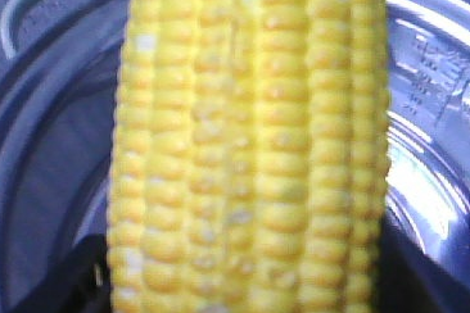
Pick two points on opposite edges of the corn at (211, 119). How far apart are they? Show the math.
Actual size ~ 4.5 cm
Opposite edges: (117, 119), (385, 119)
Apparent size = 385 - 117 = 268 px
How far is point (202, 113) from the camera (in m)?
0.09
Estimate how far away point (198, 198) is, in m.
0.09
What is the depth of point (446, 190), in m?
0.29
